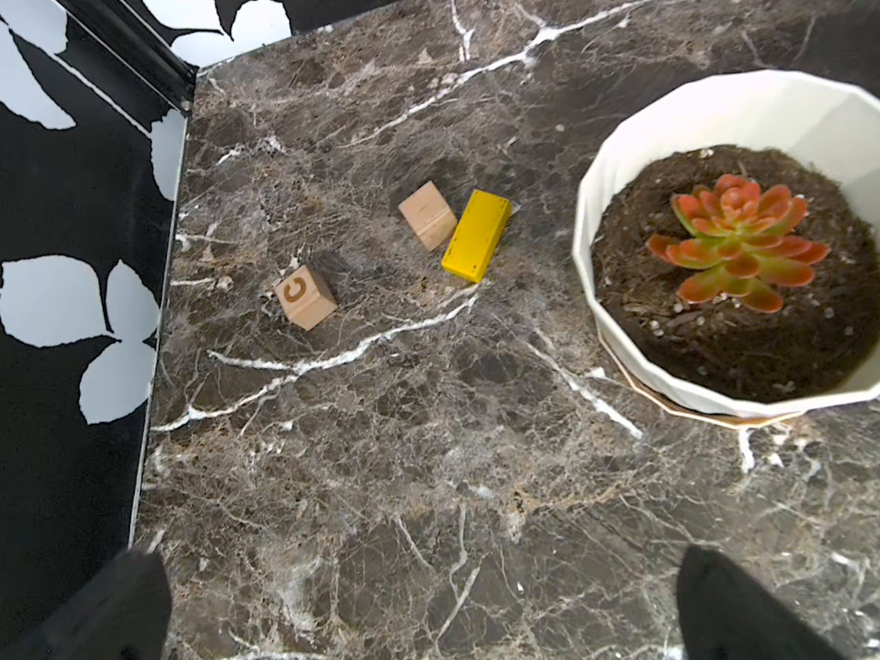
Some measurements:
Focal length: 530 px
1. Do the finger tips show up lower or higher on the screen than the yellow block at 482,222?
lower
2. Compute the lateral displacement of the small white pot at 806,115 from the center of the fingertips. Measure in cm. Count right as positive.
+17.0
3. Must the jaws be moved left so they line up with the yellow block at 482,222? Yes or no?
no
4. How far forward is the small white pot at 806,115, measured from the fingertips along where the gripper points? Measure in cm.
17.5
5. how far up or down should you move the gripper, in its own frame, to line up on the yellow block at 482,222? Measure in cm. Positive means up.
-4.9
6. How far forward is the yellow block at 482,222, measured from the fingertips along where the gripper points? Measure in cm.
28.6
